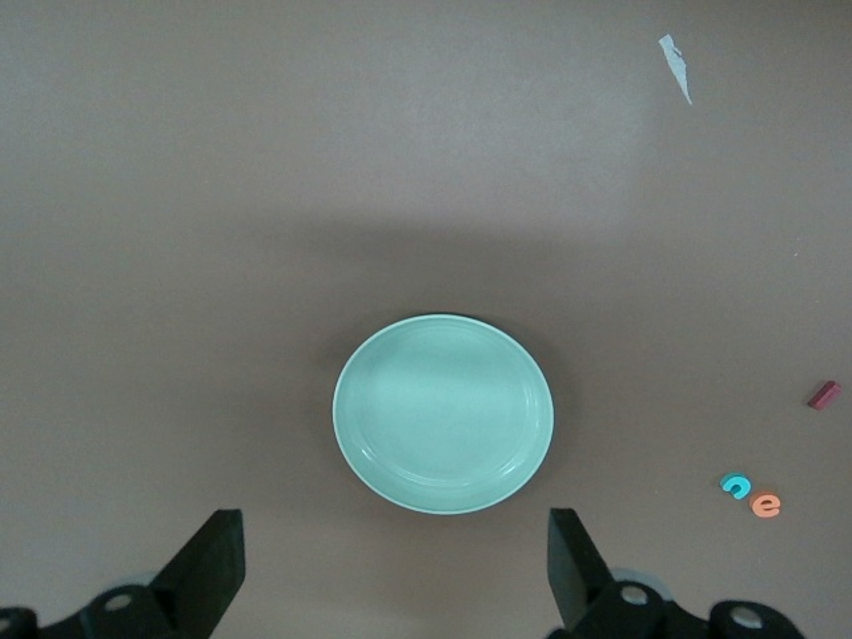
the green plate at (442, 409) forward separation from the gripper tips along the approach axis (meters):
0.312
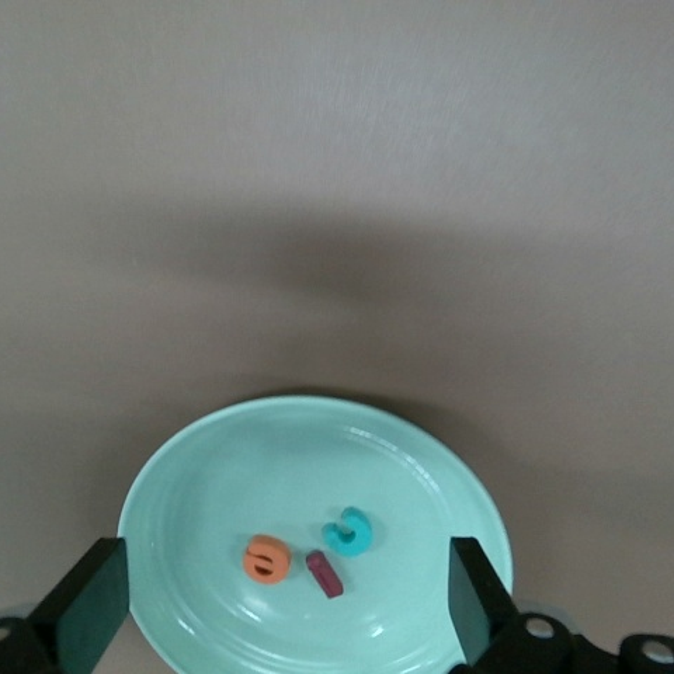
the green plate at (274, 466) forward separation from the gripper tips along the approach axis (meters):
0.109
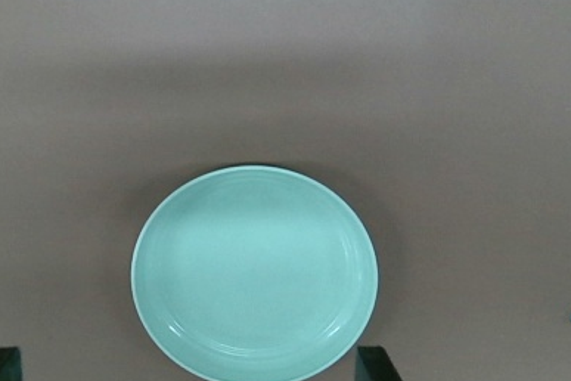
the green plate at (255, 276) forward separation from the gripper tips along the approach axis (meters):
0.307
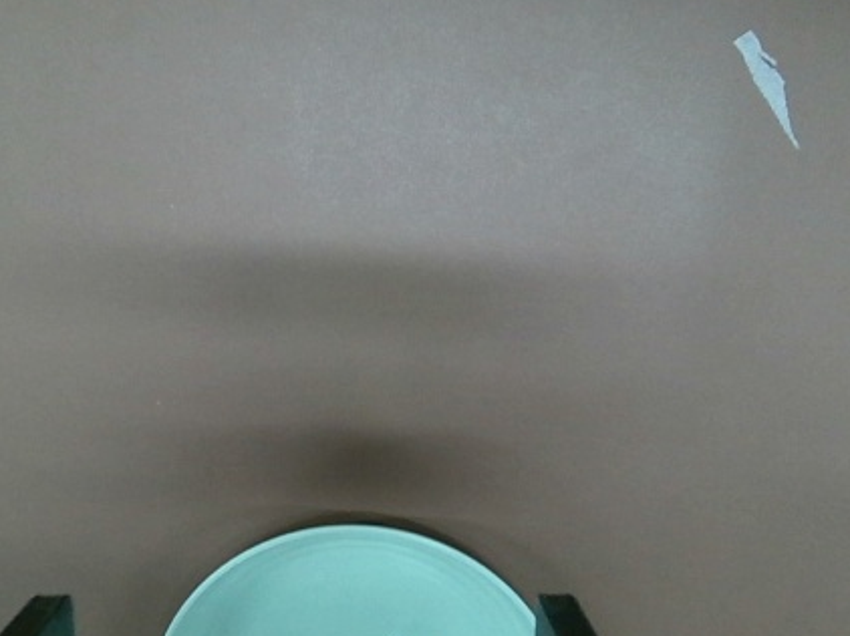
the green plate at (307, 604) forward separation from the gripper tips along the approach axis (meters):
0.203
